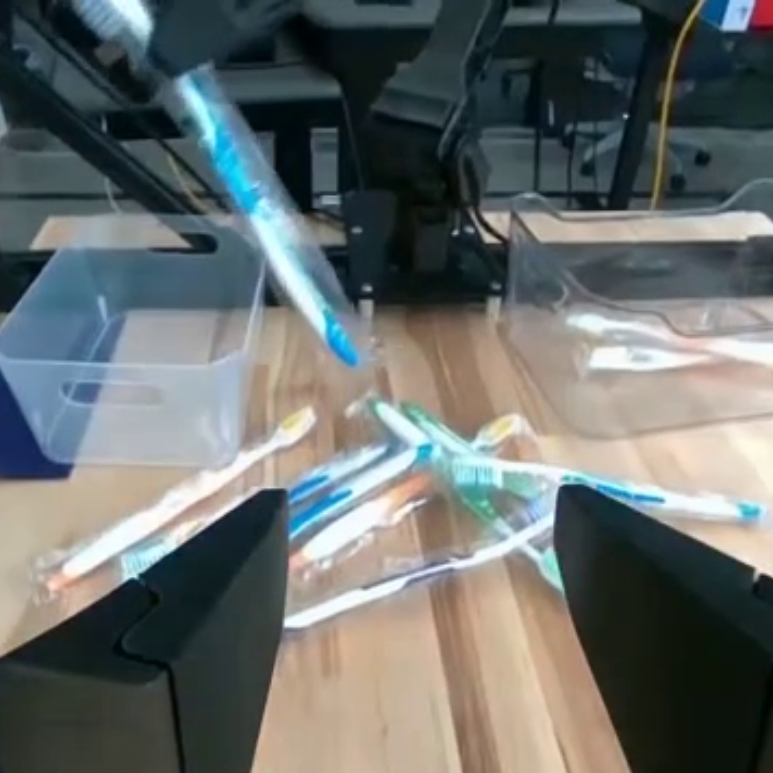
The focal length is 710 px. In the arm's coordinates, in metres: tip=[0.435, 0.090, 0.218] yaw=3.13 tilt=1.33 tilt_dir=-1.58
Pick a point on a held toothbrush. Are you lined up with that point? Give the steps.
Held toothbrush: at (257, 185)
Where the gripper would land, going straight down: below the image
Gap right in the image ~ -0.052 m
Gap up in the image ~ 0.174 m
Image right, in the arm's axes = (cos(yaw), sin(yaw)) = (cos(3.13), sin(3.13)) = (-1.000, 0.012)
Image up, in the arm's axes = (-sin(yaw), cos(yaw)) = (-0.012, -1.000)
Move = gap right * image right + gap up * image up = -0.052 * (-1.000, 0.012) + 0.174 * (-0.012, -1.000) = (0.050, -0.175) m
Target = tip + move = (0.435, 0.090) + (0.050, -0.175) = (0.485, -0.085) m
Distance to move = sqrt(0.050**2 + (-0.175)**2) = 0.182 m
Lined up (within 0.02 m)? 0.182 >= 0.02, so no
